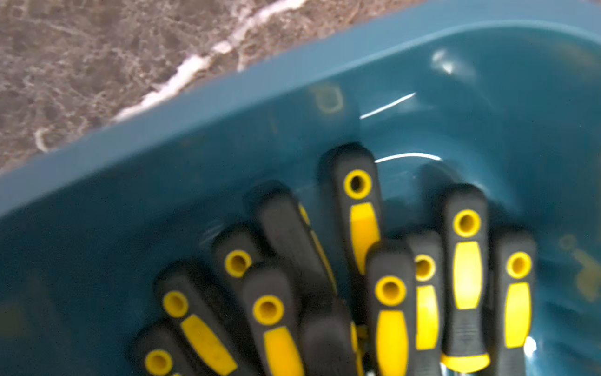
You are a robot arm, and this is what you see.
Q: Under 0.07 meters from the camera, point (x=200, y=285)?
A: No.
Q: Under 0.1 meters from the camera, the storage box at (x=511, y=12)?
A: Yes.
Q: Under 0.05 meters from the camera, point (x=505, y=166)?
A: No.
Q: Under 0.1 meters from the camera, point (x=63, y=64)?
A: No.
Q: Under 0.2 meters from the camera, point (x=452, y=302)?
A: Yes.
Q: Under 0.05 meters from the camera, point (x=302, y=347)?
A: No.
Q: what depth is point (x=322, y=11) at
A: ~0.117 meters.
